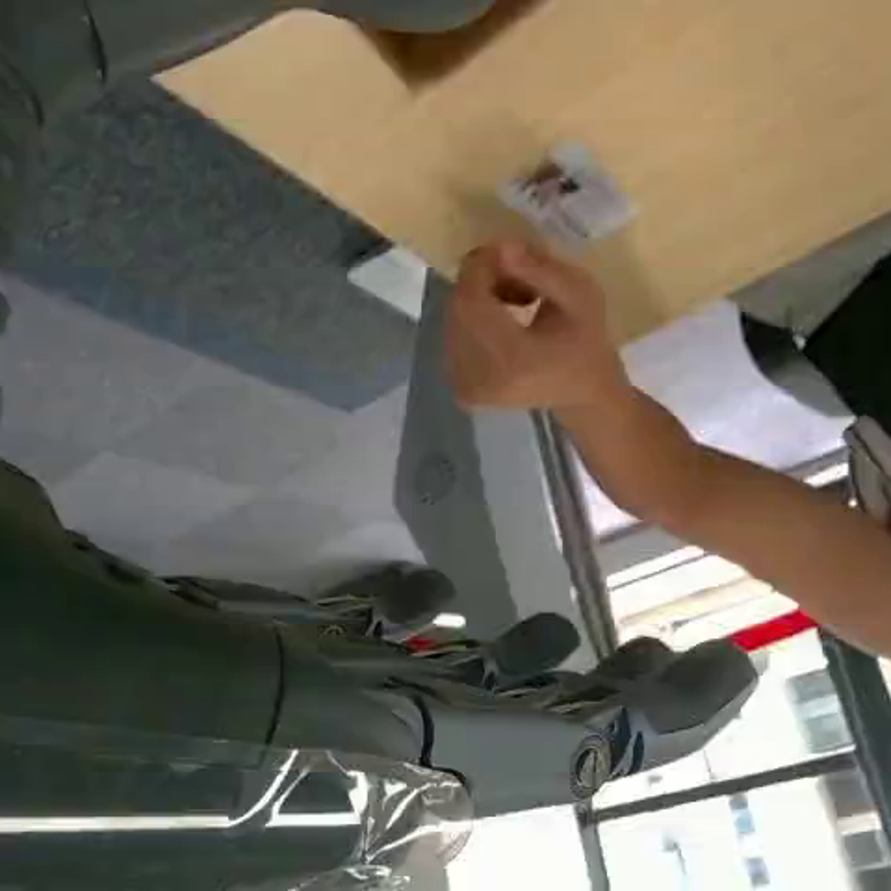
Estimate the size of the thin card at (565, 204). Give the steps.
Actual size ≈ 5.1 cm
Edges: (539, 227), (603, 173)
Size in the image = √((603 - 539)² + (227 - 173)²) = 84 px
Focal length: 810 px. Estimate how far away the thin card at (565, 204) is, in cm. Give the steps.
Depth = focal length × actual size / size in the image = 810 × 5.1 / 84 = 49.2 cm
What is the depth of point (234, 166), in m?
1.328
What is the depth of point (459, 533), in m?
1.341
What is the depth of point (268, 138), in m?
0.389
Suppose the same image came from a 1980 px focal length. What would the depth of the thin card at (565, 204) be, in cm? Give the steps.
Depth = focal length × actual size / size in the image = 1980 × 5.1 / 84 = 120.2 cm
